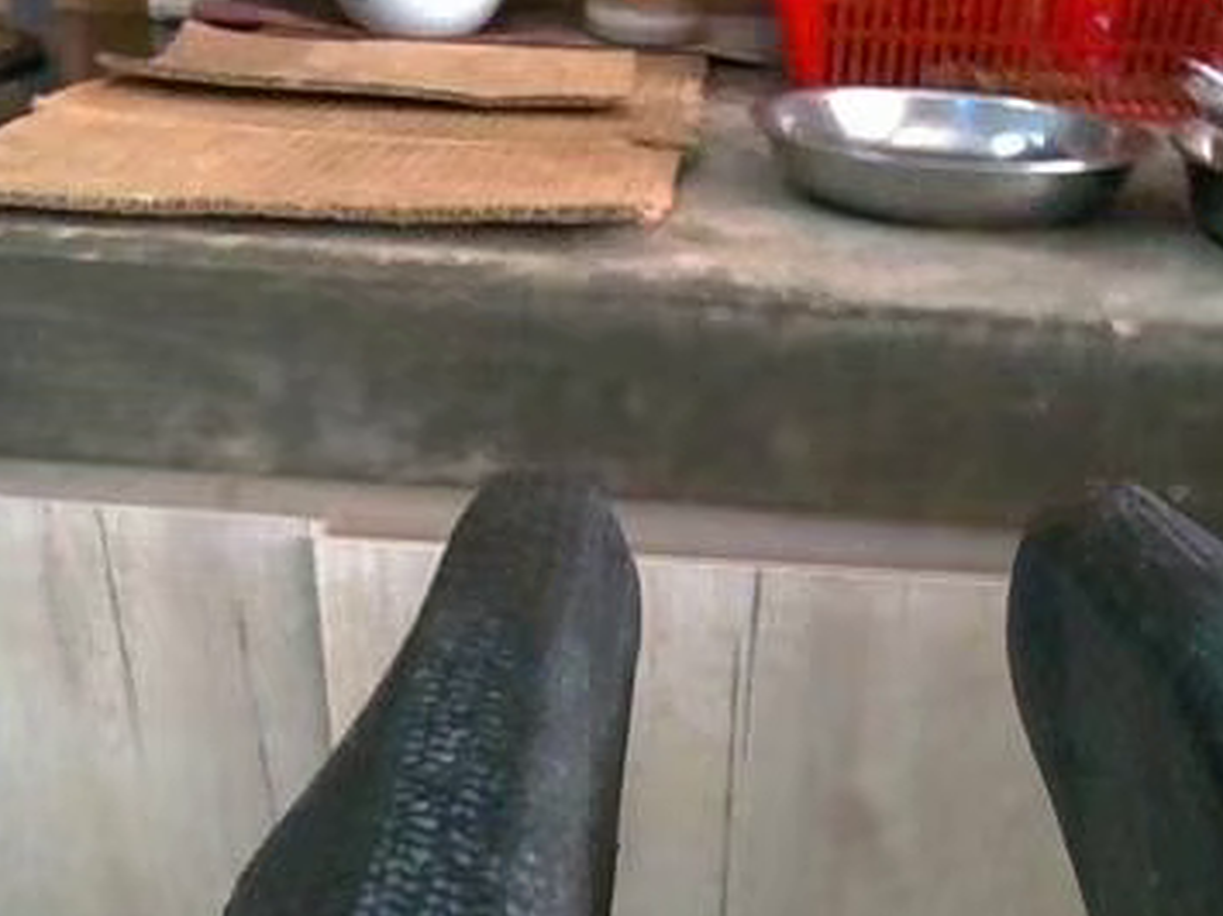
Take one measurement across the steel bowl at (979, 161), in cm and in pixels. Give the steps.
Actual size ≈ 13.0 cm
Endpoints: (774, 143), (1124, 175)
Size in pixels = √((1124 - 774)² + (175 - 143)²) = 351 px
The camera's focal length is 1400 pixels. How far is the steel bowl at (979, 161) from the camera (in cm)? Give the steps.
Depth = focal length · actual size / size in pixels = 1400 · 13.0 / 351 = 51.9 cm
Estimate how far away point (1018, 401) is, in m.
0.43
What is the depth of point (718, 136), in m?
0.65
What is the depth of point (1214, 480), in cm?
44.1
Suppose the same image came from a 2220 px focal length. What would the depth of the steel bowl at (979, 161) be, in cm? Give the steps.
Depth = focal length · actual size / size in pixels = 2220 · 13.0 / 351 = 82.2 cm
